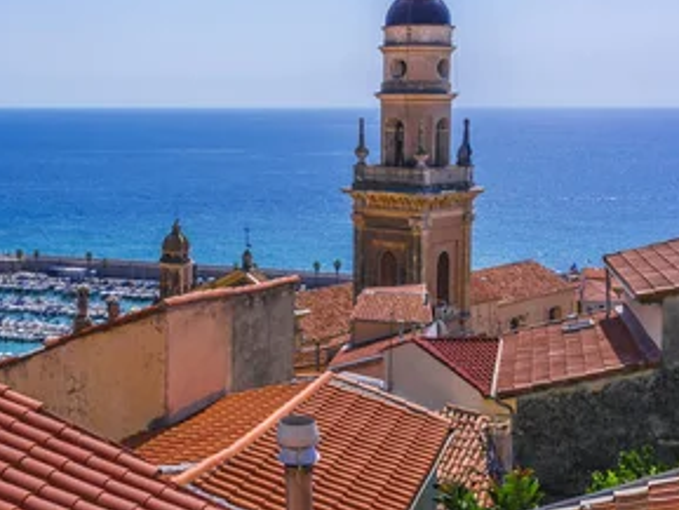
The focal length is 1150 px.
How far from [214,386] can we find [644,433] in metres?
4.89

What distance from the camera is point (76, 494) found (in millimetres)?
5596

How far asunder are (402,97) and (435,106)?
1.09 m

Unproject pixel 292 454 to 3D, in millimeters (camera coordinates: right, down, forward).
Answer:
(-212, 894, 5149)

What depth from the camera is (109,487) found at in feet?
19.0

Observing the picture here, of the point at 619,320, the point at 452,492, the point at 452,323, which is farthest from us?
the point at 452,323

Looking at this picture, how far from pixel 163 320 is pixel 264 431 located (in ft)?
6.65

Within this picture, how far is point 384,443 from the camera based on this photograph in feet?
35.2

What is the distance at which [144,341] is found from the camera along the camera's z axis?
11596 millimetres

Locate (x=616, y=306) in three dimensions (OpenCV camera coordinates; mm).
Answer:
(4667, 872, 19769)

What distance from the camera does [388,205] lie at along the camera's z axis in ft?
123

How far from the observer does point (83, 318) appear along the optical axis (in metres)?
14.6

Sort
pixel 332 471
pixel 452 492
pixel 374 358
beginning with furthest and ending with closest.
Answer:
pixel 374 358
pixel 452 492
pixel 332 471

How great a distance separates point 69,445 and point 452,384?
1282cm

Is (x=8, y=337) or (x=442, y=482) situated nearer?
(x=442, y=482)

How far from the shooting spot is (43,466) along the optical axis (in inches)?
226

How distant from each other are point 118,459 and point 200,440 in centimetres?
441

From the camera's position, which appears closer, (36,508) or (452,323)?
(36,508)

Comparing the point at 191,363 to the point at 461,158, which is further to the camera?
the point at 461,158

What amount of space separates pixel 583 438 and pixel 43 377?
611 centimetres

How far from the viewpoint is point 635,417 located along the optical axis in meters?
13.2

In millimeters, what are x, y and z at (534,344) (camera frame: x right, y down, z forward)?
(2690, 1236, 16140)

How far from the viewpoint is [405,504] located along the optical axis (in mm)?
9354
